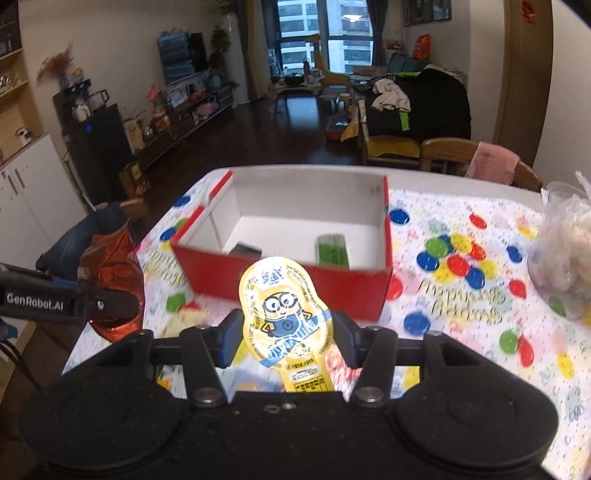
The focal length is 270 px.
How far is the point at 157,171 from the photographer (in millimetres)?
2571

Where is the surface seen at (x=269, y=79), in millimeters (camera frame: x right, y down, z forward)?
(-371, -3043, 4177)

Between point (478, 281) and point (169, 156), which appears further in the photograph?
point (169, 156)

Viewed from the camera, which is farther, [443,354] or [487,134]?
[487,134]

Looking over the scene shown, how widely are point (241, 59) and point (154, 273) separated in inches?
186.28

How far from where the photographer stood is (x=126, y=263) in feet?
0.575

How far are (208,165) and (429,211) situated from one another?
2383 millimetres

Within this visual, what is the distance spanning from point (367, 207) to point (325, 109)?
358.2 centimetres

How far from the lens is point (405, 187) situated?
1.890 ft

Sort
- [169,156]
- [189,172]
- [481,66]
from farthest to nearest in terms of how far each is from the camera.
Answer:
[169,156]
[189,172]
[481,66]

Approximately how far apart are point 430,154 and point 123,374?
930mm

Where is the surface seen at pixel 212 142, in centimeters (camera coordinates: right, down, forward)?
(-91.6, -129.4, 297.5)

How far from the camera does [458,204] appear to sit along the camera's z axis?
0.511 m

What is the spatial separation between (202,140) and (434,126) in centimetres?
258.5

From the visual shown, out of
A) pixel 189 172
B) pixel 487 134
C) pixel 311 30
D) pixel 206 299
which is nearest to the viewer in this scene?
pixel 206 299

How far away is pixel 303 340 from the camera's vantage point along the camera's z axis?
0.138 metres

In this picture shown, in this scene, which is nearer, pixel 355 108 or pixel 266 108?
pixel 355 108

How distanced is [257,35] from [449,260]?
498.0cm

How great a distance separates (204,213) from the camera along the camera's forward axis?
0.411 meters

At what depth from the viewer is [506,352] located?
0.891 feet

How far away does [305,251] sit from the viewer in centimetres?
45.8

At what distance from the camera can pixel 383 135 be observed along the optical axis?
179.7 cm

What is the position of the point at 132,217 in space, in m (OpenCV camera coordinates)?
(-0.430, -0.096, 0.661)
